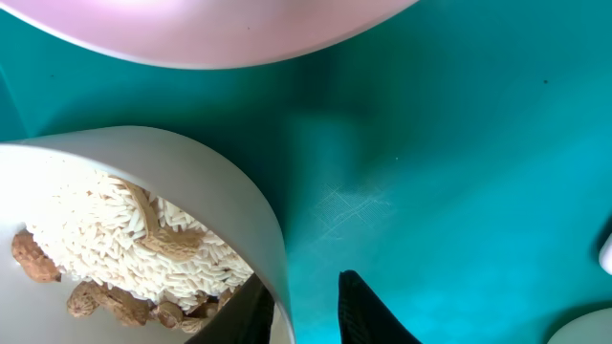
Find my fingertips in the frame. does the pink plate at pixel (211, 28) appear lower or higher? Higher
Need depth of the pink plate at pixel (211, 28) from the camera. 0.084m
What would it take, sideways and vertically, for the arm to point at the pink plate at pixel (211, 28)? Left by 0.025m, up by 0.070m
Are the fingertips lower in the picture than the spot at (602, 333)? No
